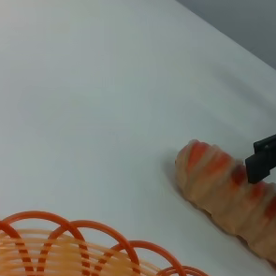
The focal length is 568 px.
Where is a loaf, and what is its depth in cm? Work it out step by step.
Position in the image: (256, 210)
Edge pixels: (237, 236), (274, 184)
Span in the image = √((274 − 237)² + (236 − 184)²) = 64 px
Physical span ≈ 4.6 cm
Distance = focal length × physical span / span in the image = 568 × 4.6 / 64 = 40.8 cm
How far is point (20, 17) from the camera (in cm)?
52.9
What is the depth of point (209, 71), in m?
0.66
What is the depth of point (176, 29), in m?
0.71
